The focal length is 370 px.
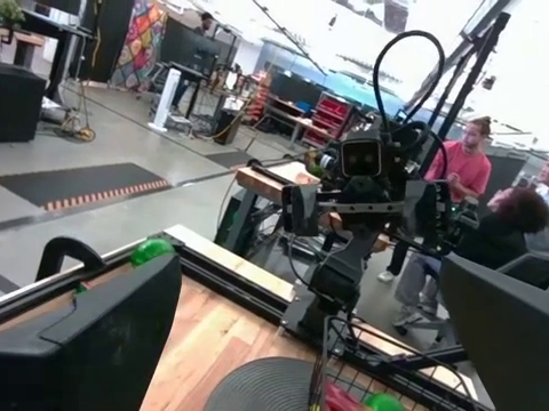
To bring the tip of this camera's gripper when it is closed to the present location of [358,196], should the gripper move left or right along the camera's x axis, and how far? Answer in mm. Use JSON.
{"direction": "right", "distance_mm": 85}

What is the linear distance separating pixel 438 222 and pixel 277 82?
543.0 centimetres

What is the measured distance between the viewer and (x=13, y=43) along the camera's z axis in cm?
348.6

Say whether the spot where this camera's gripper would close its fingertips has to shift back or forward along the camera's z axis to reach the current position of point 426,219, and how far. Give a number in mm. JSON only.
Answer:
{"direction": "forward", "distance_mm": 299}

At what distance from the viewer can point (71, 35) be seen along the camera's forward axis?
3885 mm

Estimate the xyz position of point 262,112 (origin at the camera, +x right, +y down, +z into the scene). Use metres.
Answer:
(-0.178, -1.414, 5.649)

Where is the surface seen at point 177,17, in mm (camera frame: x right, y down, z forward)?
(-1396, -2724, 5395)

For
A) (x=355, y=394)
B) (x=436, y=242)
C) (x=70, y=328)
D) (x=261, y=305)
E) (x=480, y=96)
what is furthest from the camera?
(x=480, y=96)

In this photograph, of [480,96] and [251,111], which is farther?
[251,111]

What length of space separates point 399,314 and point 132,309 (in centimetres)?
302.0

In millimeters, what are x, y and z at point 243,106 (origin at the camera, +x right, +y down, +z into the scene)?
(-470, -1490, 5616)

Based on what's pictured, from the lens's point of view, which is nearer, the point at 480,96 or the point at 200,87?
the point at 480,96

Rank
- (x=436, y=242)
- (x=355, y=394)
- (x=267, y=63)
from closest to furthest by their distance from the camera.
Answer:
(x=436, y=242)
(x=355, y=394)
(x=267, y=63)

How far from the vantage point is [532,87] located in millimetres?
4243

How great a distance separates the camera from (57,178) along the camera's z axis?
9.528ft

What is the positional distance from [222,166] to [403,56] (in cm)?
281.2

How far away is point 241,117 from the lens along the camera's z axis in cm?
567.6

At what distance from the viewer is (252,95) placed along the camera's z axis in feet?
18.259

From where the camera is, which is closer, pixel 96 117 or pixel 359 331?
pixel 359 331

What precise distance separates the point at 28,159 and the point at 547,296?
360.4cm

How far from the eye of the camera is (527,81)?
425.2 centimetres

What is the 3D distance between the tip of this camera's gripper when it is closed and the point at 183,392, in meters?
0.456

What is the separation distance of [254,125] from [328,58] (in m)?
1.460

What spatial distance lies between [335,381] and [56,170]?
10.179ft

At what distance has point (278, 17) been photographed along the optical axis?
5.244 metres

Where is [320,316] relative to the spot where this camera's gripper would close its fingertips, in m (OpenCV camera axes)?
(0.073, 0.187, 0.575)

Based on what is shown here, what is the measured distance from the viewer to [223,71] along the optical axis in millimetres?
5495
